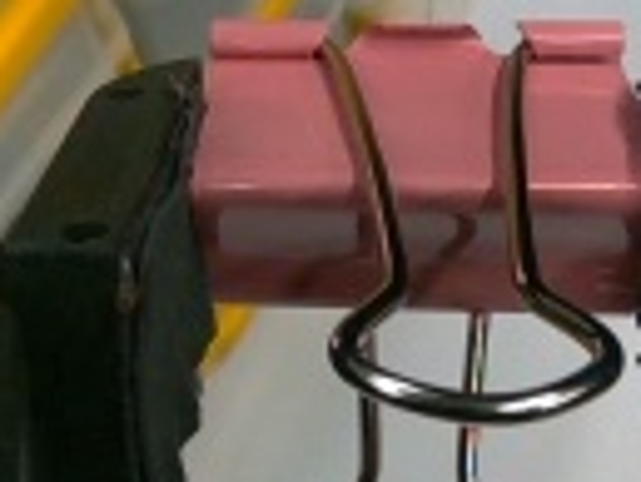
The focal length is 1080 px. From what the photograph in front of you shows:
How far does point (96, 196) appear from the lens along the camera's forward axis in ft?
0.27

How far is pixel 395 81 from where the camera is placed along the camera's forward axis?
108 millimetres

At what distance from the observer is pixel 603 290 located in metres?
0.10

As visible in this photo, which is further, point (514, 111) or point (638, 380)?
point (638, 380)

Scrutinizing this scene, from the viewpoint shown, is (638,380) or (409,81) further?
(638,380)

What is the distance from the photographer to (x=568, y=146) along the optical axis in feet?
0.32

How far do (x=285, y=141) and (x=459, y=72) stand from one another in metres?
0.02

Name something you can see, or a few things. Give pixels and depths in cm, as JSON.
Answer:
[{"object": "pink binder clip", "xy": [419, 171], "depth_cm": 9.5}]

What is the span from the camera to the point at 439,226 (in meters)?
0.10

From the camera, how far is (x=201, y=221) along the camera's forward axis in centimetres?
9.4

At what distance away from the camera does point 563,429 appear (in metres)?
0.39

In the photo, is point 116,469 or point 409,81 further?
point 409,81

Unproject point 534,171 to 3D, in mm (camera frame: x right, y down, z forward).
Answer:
(19, -6, 94)

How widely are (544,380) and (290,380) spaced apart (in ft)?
0.31

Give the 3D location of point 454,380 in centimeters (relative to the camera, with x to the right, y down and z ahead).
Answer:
(5.0, 5.0, 40.6)

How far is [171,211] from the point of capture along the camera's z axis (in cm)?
8.4
